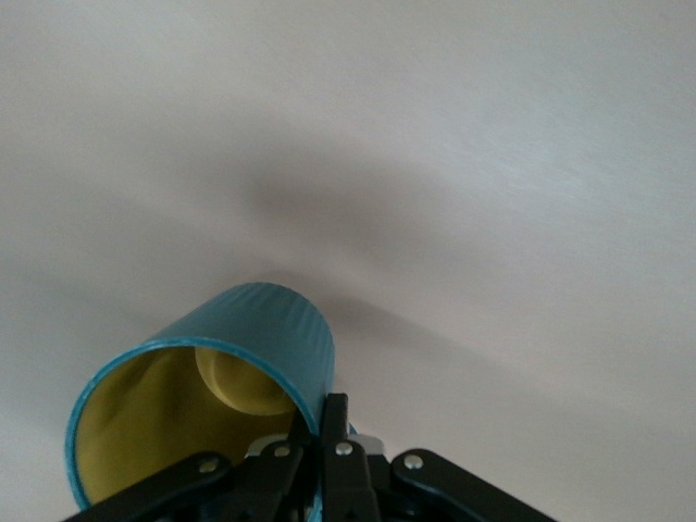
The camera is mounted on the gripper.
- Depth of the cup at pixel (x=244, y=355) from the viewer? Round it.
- about 13 cm
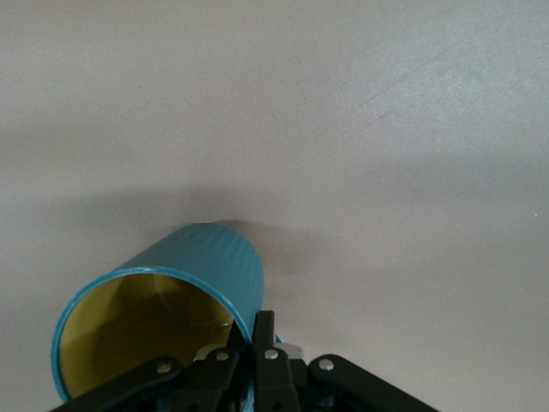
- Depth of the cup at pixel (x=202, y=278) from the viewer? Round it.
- about 13 cm
